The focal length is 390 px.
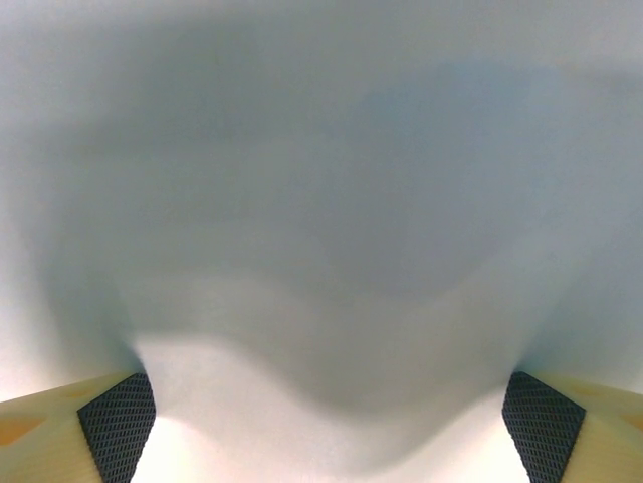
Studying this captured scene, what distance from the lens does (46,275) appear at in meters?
0.082

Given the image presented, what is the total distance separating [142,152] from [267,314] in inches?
1.61

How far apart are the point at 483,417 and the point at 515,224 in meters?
0.049

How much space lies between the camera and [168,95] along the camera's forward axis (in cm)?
7.0

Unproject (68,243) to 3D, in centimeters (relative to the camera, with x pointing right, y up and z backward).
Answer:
(-5.2, 0.1, -8.0)

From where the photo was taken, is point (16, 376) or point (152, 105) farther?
point (16, 376)

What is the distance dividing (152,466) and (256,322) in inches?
2.10

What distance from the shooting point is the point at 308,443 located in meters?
0.098

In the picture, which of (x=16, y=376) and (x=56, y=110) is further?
(x=16, y=376)

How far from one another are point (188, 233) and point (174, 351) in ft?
0.095

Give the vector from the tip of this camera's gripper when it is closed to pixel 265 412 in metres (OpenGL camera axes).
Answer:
(-0.015, -0.006, -0.002)

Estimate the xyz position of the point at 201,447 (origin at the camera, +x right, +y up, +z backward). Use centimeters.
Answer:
(-3.1, -5.1, -9.9)

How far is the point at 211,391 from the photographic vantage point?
0.093 m

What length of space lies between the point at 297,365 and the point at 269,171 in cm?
4.4

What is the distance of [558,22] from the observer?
65 millimetres

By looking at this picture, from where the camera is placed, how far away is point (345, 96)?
0.228 ft

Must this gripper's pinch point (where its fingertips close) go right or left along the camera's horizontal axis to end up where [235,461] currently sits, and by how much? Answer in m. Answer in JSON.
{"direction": "left", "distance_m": 0.024}

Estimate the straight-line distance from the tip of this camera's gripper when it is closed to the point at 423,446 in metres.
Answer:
0.029

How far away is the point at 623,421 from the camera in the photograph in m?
0.067

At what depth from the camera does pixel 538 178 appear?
74 millimetres

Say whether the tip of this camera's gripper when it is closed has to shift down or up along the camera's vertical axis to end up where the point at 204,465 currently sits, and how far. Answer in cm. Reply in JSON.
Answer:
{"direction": "down", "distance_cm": 2.2}

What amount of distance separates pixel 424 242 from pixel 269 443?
0.064 m

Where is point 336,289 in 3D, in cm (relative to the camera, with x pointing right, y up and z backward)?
(0.3, -0.9, -8.3)

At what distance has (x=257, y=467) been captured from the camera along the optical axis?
10.1cm
